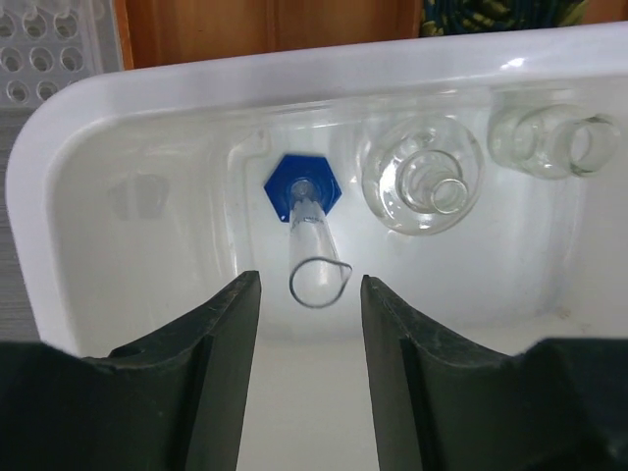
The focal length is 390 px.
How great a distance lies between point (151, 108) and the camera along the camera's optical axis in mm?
108

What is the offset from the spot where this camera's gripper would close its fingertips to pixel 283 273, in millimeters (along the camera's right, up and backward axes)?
(-23, -13, -167)

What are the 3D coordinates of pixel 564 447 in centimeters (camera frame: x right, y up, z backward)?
(2.3, -2.0, -3.6)

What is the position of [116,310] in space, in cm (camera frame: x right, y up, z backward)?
(-8.2, -3.0, -15.7)

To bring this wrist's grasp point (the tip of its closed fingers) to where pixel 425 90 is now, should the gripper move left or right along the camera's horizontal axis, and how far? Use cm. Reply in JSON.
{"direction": "right", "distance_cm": 3.4}

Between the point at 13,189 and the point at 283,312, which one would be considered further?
the point at 283,312

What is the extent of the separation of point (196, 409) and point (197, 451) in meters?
0.013

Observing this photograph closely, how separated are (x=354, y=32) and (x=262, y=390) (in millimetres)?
306

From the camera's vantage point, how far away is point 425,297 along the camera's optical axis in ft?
1.063

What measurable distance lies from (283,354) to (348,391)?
0.239 ft

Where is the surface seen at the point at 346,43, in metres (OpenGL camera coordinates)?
(0.022, 0.131, -0.260)

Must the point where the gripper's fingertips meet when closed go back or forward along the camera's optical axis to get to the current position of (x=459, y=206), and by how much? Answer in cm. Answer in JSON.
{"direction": "forward", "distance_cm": 6.0}

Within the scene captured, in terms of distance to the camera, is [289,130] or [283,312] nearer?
[289,130]

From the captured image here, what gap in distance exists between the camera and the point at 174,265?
22.8cm

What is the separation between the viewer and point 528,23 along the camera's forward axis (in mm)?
224

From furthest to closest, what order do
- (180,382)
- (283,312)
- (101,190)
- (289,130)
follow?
(283,312), (289,130), (101,190), (180,382)

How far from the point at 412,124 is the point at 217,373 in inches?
7.84

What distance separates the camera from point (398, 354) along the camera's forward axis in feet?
0.278

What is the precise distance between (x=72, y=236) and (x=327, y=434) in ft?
1.070

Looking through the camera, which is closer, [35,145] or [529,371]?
[529,371]

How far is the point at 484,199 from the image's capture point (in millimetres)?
297

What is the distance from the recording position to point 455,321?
0.332 meters

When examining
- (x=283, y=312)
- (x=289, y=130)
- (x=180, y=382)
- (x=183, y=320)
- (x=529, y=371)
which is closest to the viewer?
(x=529, y=371)

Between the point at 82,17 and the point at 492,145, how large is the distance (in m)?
0.282

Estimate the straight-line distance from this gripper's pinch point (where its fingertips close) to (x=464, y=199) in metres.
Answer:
0.108

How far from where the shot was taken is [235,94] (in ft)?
0.353

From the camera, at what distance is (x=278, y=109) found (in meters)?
0.113
